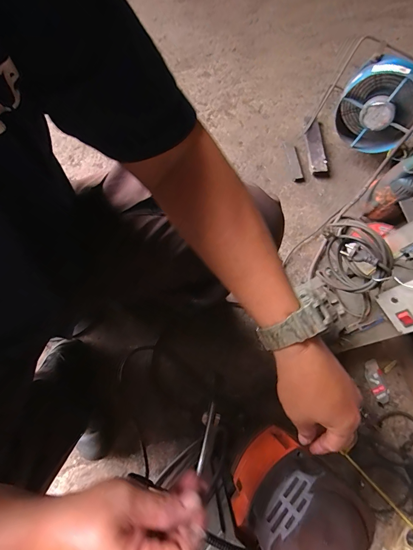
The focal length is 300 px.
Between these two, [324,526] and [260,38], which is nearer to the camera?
[324,526]

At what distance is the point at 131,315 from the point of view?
2.641 feet

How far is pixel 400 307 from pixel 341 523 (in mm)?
408

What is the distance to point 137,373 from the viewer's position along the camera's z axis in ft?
2.56

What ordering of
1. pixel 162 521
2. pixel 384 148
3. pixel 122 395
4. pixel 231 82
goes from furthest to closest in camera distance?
pixel 231 82 > pixel 384 148 > pixel 122 395 > pixel 162 521

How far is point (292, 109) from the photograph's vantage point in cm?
94.4

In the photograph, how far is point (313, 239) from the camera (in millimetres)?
874

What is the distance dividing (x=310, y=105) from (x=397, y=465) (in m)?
1.04

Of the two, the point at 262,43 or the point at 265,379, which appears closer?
the point at 265,379

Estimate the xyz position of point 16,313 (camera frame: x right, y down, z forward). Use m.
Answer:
(-0.237, 0.048, 0.379)

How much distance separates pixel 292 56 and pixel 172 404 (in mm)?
1096

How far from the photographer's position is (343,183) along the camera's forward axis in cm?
90.6

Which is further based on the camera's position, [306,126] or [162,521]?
[306,126]

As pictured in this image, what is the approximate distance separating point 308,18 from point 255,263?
3.658 ft

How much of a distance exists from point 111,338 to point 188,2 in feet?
3.55

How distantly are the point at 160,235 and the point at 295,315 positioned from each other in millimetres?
204

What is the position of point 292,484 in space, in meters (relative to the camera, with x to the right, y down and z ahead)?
(0.093, 0.225, 0.326)

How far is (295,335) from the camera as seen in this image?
28.9 centimetres

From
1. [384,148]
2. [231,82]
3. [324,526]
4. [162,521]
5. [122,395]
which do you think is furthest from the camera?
[231,82]

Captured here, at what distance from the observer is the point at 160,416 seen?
0.75 m

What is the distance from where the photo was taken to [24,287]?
0.39 metres

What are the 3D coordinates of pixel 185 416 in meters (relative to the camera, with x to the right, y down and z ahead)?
(-0.053, 0.354, 0.758)

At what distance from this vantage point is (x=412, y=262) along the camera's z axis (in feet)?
1.83
